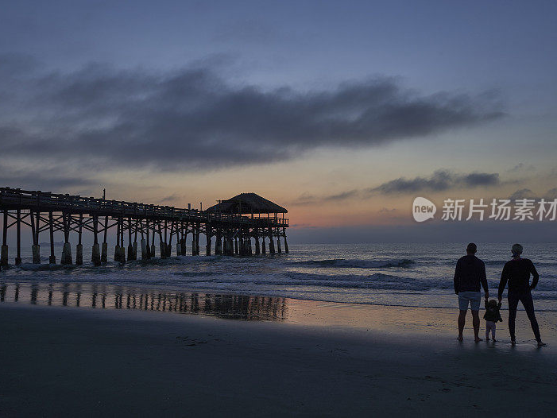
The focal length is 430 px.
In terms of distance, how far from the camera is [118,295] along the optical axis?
1465cm

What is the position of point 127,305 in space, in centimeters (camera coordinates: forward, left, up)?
(1202, 421, -270)

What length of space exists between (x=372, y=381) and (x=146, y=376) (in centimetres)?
256

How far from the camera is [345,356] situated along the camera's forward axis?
6.24 metres

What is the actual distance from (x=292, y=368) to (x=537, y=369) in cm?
331

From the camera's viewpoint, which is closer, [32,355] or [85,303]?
[32,355]

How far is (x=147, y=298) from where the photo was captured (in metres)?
13.8

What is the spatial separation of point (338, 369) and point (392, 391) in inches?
38.4

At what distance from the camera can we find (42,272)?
2574 cm

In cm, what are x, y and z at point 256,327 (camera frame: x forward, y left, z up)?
(861, 44, -235)

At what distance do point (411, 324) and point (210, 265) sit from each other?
25512 millimetres

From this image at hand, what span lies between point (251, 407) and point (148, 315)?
6.57 metres

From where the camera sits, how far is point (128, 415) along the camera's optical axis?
3684 millimetres

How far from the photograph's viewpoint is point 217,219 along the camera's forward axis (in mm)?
46671

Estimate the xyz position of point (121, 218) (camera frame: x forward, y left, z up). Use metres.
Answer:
(35.37, 12.86, -0.77)

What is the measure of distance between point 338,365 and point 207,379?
1.83m

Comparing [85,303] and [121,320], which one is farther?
[85,303]

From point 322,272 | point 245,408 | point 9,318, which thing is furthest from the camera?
point 322,272

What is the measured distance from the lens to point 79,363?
527 centimetres

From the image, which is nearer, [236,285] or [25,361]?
[25,361]

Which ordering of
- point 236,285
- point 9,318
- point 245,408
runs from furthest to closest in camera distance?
1. point 236,285
2. point 9,318
3. point 245,408

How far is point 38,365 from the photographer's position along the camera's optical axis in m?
5.13

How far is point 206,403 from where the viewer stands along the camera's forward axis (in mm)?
4011
